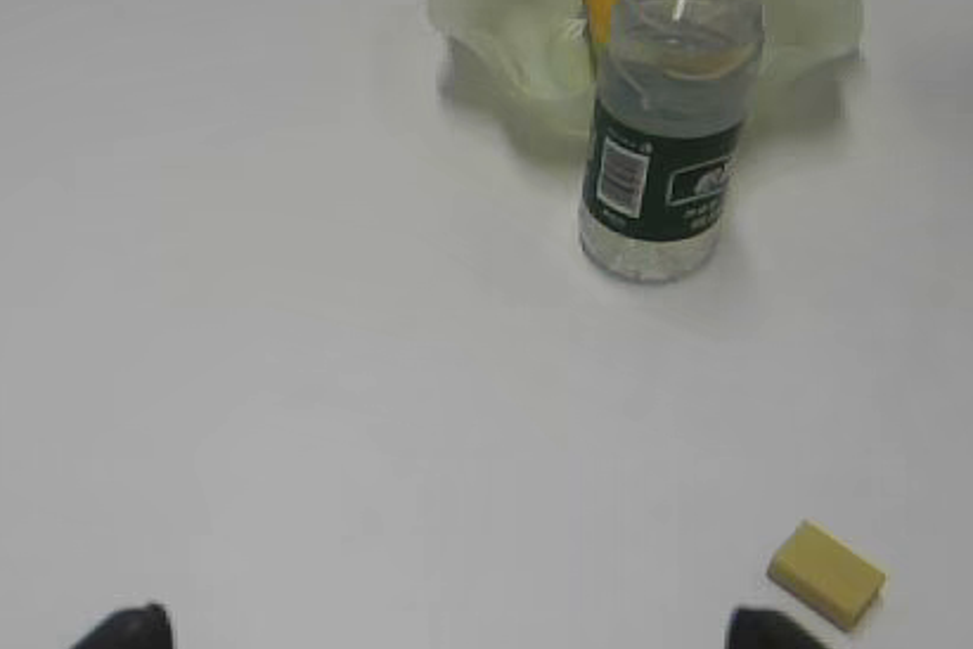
How wide does the eraser measure? Report lengths in centimeters. A rough figure will do. Don't use digits.
Answer: two centimetres
Tell me the distance from the viewpoint to the eraser. Report lengths in centimeters. A rough figure will do. Don't use digits.
Answer: thirty-eight centimetres
